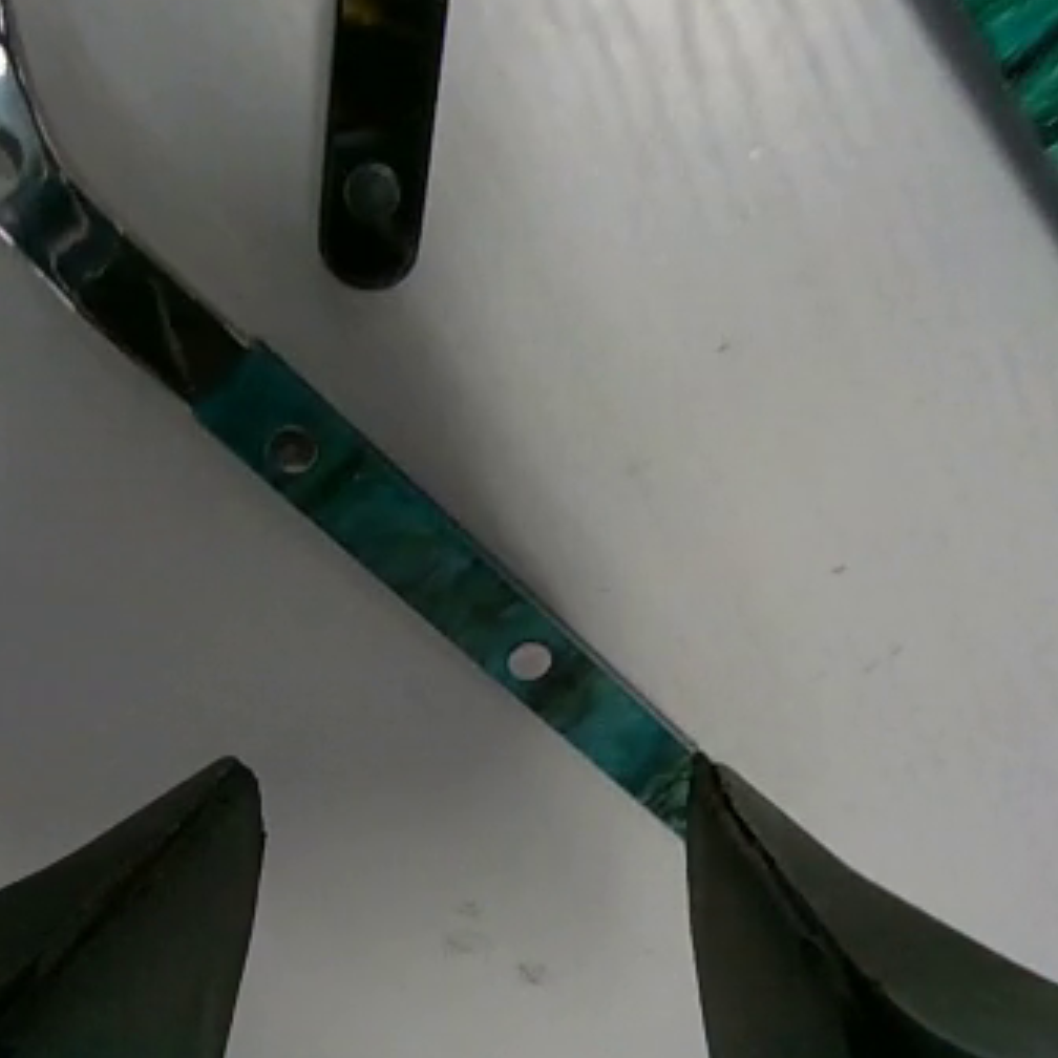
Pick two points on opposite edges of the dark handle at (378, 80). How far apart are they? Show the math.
Actual size ≈ 1.2 cm
Edges: (332, 77), (436, 85)
Size in the image = √((436 - 332)² + (85 - 77)²) = 104 px
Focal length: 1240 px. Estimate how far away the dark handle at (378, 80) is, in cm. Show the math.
Depth = focal length · actual size / size in the image = 1240 · 1.2 / 104 = 14.3 cm
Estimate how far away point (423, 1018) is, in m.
0.23
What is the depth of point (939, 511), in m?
0.18
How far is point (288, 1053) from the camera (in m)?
0.23
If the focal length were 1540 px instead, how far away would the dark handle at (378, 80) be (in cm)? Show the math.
Depth = focal length · actual size / size in the image = 1540 · 1.2 / 104 = 17.8 cm
